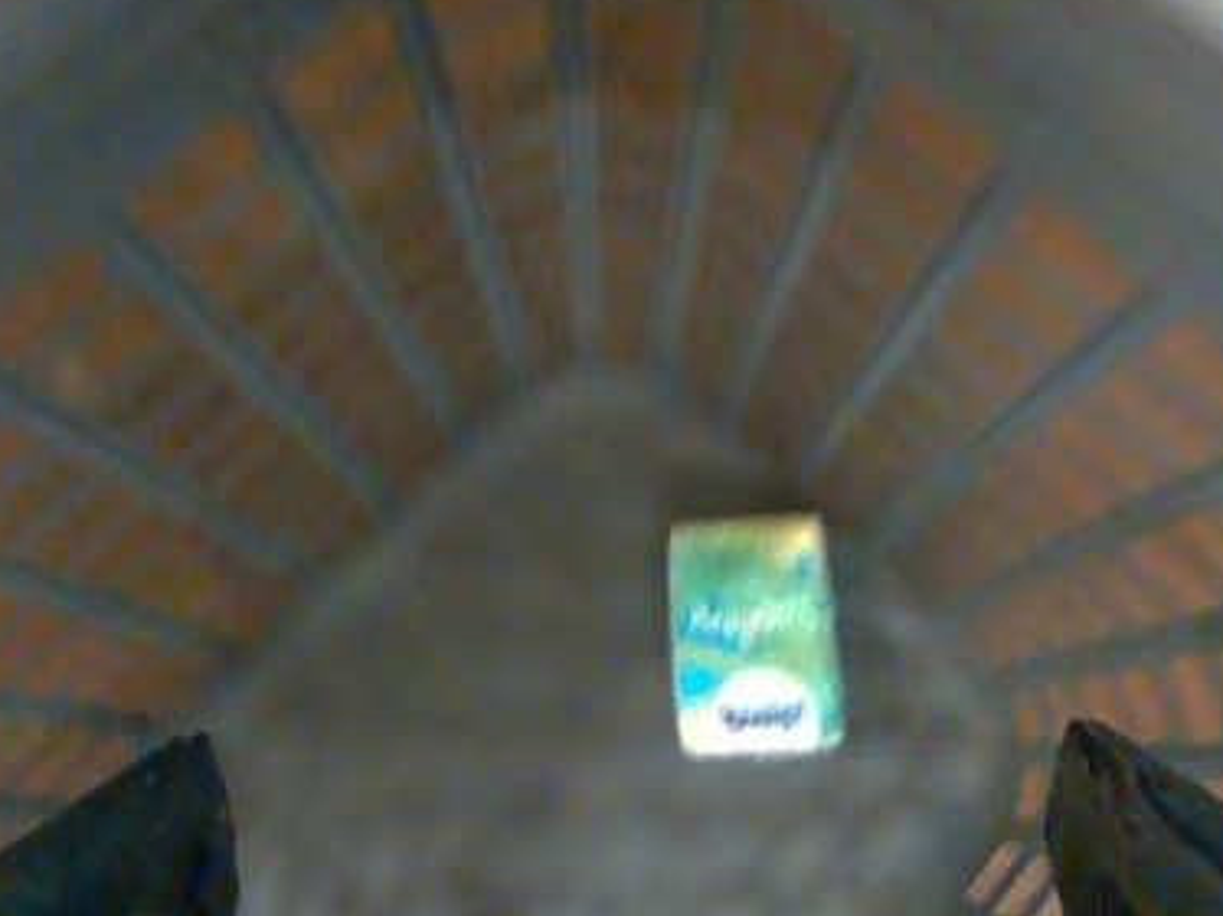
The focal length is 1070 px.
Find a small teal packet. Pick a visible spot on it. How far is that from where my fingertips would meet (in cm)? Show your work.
Where the fingertips would meet: pixel (636, 787), depth ≈ 9.5 cm
Small teal packet: pixel (757, 642), depth ≈ 35.7 cm
Forward = object depth − fingertip depth = 35.7 − 9.5 = 26.2 cm
Right of the fingertips ≈ 3.8 cm
Down from the fingertips ≈ 4.4 cm
Total distance = √(forward² + right² + down²) = √(26.2² + 3.8² + 4.4²) = 26.8 cm
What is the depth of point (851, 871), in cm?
36.1
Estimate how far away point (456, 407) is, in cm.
38.1
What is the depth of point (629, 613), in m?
0.387
